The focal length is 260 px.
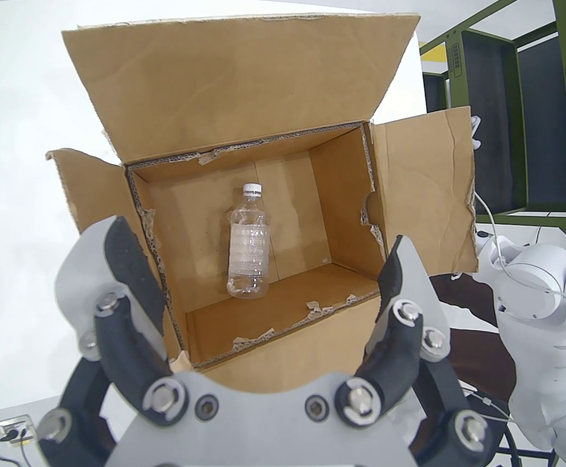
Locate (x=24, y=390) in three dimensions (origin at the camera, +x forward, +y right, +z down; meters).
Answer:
(0.343, -0.392, 0.241)

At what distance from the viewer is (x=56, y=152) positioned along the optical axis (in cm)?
12.5

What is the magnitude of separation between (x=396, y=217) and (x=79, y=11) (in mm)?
555

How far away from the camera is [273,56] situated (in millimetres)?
207

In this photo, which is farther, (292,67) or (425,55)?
(425,55)

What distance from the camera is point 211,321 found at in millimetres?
375

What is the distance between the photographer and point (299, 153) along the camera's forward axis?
0.478m

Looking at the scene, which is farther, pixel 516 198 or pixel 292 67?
pixel 516 198

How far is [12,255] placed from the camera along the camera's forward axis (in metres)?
0.326

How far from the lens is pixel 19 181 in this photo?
32.2cm

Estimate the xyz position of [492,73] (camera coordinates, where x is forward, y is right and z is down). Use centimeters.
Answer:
(97.1, 81.1, -61.6)

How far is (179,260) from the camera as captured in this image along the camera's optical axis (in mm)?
414

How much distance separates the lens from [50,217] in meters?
0.342

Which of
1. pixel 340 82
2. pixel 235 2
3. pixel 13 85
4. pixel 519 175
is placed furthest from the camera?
pixel 519 175

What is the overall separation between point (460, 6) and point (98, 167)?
2.189 meters

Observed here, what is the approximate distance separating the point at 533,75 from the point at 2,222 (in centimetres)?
180.7

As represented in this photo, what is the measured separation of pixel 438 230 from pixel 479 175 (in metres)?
0.862

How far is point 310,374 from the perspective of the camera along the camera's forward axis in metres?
0.330

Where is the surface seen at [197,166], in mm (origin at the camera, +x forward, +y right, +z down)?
(326, -111, -86)

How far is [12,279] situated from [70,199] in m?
0.353

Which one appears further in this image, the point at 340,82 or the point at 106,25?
the point at 340,82

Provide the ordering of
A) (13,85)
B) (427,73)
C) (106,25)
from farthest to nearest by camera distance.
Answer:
(427,73), (13,85), (106,25)

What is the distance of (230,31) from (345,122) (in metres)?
0.189
